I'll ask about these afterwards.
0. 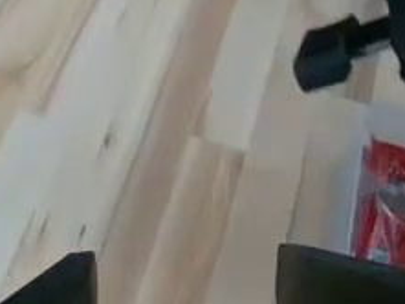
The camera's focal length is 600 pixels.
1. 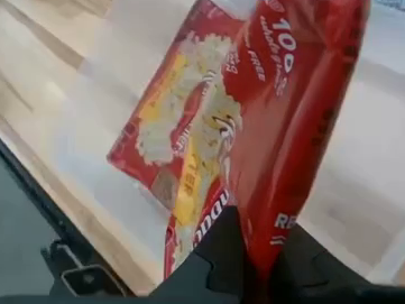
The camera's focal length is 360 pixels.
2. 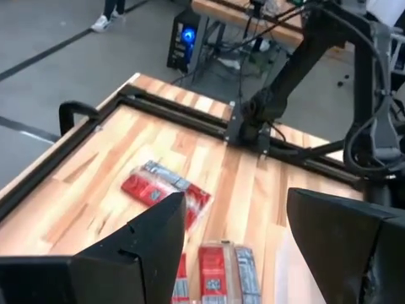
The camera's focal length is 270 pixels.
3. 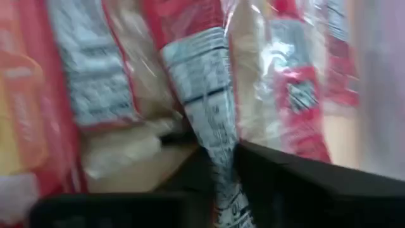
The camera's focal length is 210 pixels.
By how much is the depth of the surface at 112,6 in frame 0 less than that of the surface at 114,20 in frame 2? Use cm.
307.4
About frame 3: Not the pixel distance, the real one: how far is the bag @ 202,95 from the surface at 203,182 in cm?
3.7
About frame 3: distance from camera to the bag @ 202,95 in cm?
8.8
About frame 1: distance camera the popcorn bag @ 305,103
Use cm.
6.9
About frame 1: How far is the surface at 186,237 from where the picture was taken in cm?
13.8
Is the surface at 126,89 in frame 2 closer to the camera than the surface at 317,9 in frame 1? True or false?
false
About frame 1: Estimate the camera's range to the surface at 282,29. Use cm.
8.1
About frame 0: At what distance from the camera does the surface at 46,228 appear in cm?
40.9
